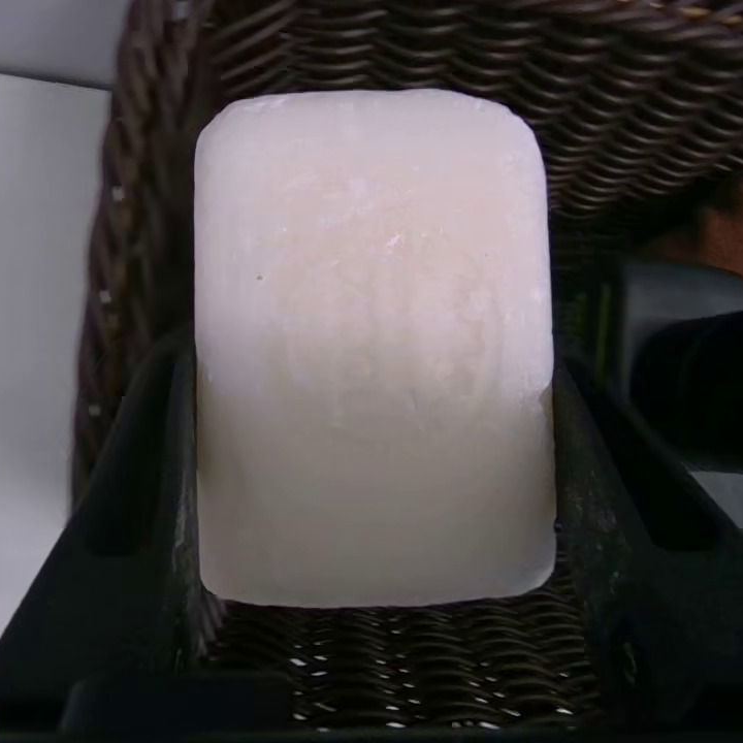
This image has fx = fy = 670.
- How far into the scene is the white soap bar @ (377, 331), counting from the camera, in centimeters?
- Close to 11.2 cm.
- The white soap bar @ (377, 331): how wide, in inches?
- Roughly 2.4 in.
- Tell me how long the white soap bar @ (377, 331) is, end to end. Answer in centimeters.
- Maybe 9.0 cm.
